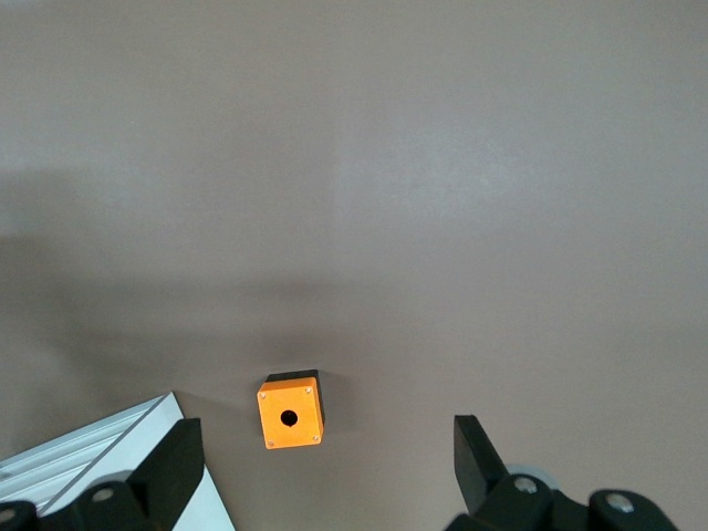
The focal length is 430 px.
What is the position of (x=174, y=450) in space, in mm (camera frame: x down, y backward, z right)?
(54, -126, -54)

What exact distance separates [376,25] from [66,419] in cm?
70.5

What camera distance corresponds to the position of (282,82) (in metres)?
0.560

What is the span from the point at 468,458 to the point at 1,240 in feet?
2.346

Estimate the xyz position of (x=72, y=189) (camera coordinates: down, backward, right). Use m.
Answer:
(-0.107, -0.585, -0.392)

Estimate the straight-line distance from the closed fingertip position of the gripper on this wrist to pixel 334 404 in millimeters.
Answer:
464

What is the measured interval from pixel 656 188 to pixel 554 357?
26.1 cm

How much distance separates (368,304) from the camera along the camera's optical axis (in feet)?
1.934

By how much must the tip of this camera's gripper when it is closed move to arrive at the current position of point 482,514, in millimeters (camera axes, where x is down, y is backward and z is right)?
(-6, 72, 38)

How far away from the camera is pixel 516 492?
10.1 cm

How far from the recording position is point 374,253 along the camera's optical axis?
1.907 feet

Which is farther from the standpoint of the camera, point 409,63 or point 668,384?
point 668,384

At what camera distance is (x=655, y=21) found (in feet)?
1.757

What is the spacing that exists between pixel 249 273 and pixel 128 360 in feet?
0.718

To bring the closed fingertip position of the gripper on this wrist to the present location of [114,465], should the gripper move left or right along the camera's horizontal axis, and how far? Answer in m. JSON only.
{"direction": "left", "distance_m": 0.245}

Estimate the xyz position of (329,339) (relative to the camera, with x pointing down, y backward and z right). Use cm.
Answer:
(10.0, -59.7, -3.8)

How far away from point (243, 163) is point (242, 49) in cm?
14.7

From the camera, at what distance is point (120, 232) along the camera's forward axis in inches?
23.23

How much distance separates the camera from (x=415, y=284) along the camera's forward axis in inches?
23.00

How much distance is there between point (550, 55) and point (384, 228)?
30.6 centimetres

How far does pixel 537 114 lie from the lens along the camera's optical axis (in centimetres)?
55.4

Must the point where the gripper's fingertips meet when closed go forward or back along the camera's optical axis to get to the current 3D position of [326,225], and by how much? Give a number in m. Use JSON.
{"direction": "forward", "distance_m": 0.416}

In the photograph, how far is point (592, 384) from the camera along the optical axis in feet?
1.939
